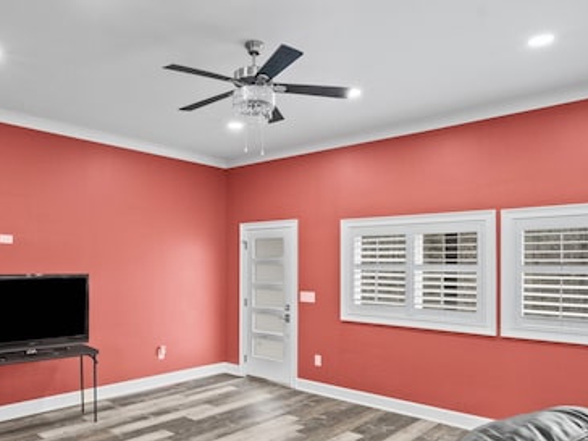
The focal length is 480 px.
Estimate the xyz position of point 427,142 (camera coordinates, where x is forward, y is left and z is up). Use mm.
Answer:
(4963, -1314, 766)

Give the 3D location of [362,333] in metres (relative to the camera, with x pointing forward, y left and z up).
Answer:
(5.25, -0.73, -1.24)

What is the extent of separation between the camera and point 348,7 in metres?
2.83

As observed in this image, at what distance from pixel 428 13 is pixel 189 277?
4.33m

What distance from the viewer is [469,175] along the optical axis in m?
4.68

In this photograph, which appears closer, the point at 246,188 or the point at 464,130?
the point at 464,130

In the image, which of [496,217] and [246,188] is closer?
[496,217]

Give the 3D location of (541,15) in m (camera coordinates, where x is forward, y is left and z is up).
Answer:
(2.99, -1.44, 1.19)

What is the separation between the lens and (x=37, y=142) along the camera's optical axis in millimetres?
4708

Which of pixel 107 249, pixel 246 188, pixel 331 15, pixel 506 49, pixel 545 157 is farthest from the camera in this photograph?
pixel 246 188

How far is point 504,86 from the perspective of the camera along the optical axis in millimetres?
4108

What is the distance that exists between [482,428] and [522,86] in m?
3.42

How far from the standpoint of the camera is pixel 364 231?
534 cm

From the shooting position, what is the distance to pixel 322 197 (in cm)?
572

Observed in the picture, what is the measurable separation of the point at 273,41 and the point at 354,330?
3.31 metres

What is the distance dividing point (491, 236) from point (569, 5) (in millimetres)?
2113

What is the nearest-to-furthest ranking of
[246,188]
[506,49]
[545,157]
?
[506,49] → [545,157] → [246,188]

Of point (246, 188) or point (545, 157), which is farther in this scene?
point (246, 188)

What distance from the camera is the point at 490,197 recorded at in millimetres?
4542

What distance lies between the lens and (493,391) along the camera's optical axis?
4373mm

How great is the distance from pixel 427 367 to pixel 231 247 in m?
3.06

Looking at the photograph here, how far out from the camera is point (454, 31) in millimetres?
3157

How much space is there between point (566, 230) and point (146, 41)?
141 inches
